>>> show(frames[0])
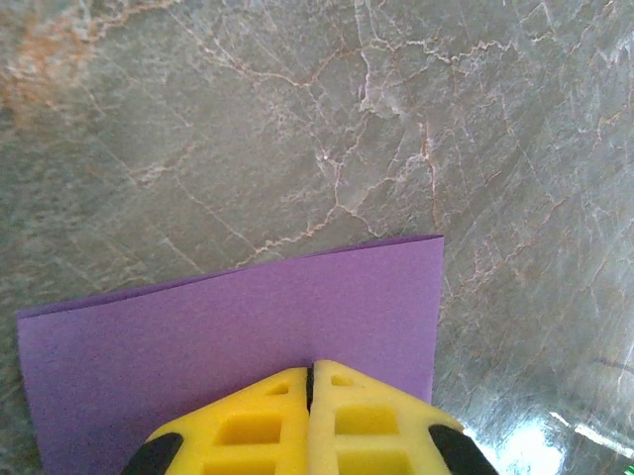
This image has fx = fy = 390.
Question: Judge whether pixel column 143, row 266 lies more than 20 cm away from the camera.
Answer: No.

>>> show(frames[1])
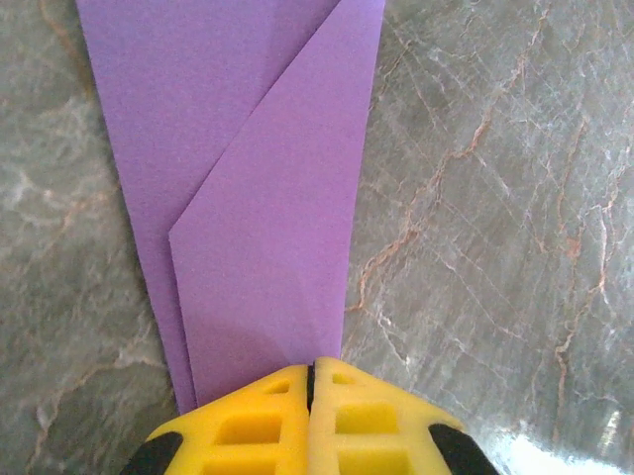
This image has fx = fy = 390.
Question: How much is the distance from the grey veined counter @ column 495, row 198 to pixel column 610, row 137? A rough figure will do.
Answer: 11 cm.

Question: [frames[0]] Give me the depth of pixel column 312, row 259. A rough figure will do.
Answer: 9 cm.

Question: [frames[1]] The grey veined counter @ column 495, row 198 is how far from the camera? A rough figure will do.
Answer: 14 cm.

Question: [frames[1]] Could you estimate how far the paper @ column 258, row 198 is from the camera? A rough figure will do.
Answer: 9 cm.

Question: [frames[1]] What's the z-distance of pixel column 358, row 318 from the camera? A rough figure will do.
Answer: 11 cm.

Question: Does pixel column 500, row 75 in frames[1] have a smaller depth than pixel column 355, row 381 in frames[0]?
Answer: No.

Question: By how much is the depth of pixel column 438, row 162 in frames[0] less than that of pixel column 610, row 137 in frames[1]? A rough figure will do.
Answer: 9 cm.

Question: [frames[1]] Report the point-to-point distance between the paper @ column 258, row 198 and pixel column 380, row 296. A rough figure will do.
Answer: 5 cm.

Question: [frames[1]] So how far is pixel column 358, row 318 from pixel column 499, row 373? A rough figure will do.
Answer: 6 cm.

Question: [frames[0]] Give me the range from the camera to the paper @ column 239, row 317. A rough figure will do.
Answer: 8 cm.

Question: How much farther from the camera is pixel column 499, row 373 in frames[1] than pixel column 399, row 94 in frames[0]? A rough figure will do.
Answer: 4 cm.

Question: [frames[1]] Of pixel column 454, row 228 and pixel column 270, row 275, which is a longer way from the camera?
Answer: Pixel column 454, row 228.

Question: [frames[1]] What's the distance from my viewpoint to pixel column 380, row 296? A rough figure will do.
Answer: 11 cm.

